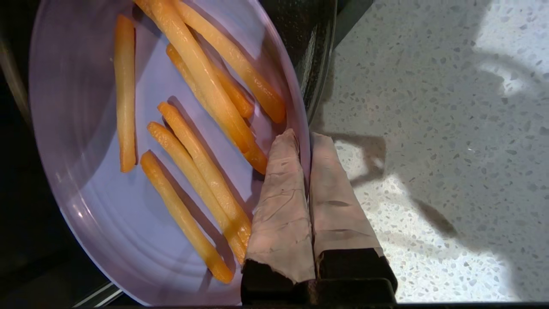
**Question:** please estimate depth for the point at (x=478, y=198)
Report lengths in millimetres. A rough figure will do. Just the number.
**Answer:** 169

**Question:** Give an estimate of the distance between the speckled counter seen at (x=429, y=128) and the point at (x=45, y=112). Report lengths in millimetres. A rough figure will do. Just the number.
**Answer:** 249

**Question:** Tell which is farther away: the point at (x=45, y=112) or the point at (x=211, y=40).
**Answer:** point at (x=45, y=112)

**Question:** Which is farther away in this picture, the point at (x=238, y=239) or the point at (x=419, y=217)?
**Answer:** point at (x=419, y=217)

**Question:** Where along the depth axis is the speckled counter seen at (x=429, y=128), counting from the camera? Report lengths in millimetres. A rough figure will do. Just the number.
**Answer:** 172

